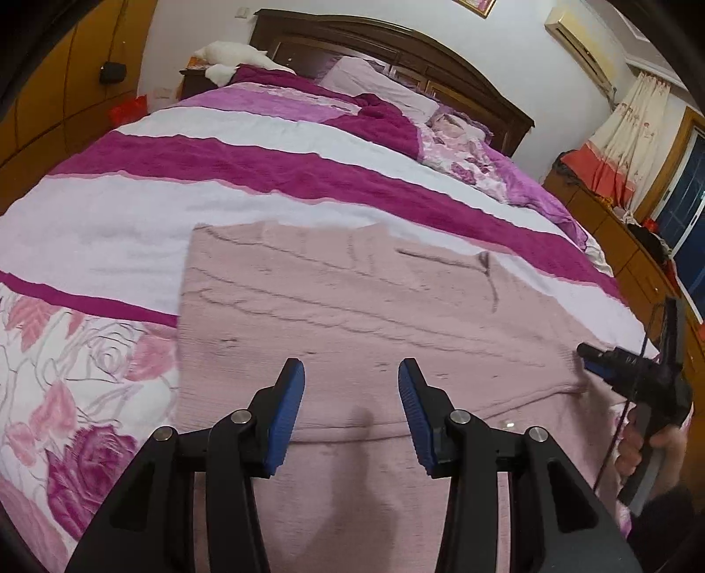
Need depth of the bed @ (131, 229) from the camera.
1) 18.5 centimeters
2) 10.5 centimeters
1
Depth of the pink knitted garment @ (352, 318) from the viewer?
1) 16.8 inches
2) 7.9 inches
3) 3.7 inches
2
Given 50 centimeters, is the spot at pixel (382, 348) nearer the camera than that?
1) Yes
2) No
1
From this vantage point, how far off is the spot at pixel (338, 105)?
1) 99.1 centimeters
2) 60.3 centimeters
1
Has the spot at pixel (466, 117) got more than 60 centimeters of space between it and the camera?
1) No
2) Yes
2
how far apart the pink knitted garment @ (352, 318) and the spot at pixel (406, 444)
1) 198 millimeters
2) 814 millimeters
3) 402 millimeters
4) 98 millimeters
4
